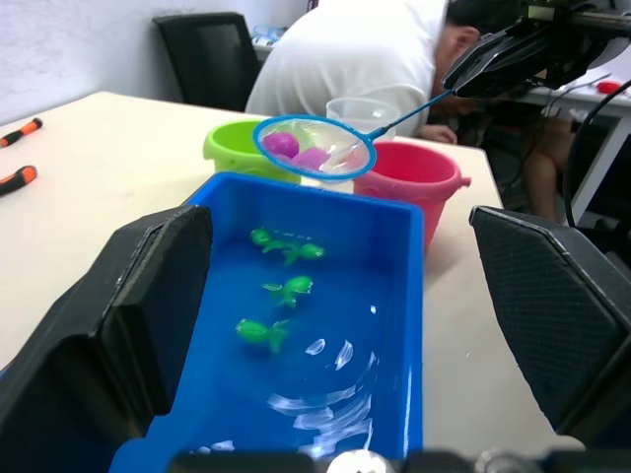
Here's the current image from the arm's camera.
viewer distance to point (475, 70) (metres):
0.261
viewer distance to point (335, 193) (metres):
0.330
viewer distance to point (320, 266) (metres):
0.348
